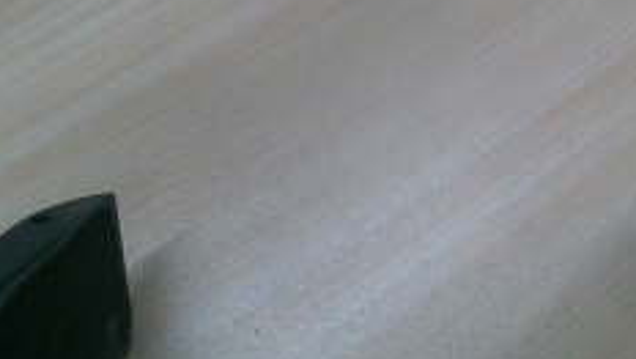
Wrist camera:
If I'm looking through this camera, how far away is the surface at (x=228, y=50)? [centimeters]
~13cm
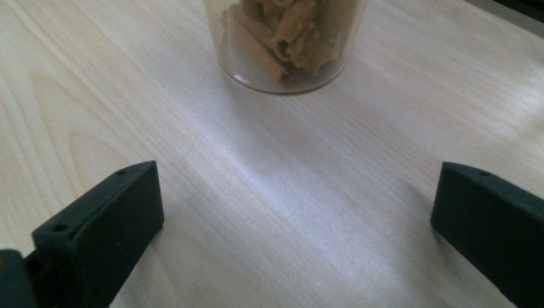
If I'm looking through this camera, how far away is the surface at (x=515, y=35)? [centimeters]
~14cm
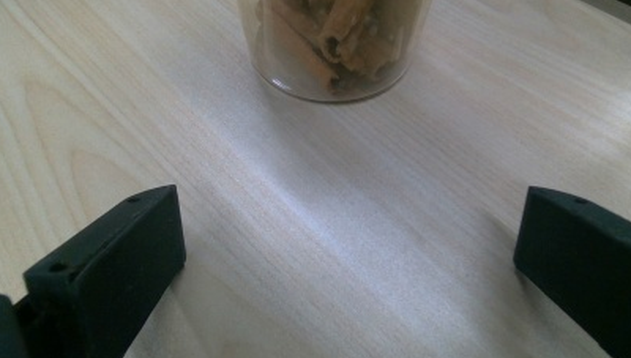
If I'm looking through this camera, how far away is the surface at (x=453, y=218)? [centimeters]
~10cm
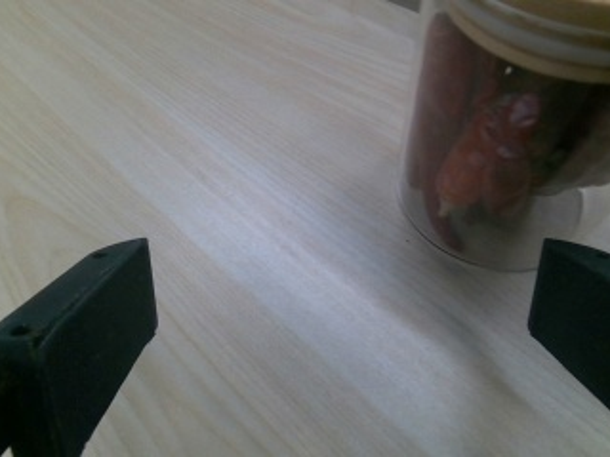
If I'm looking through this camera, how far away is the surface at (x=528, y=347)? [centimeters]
~12cm
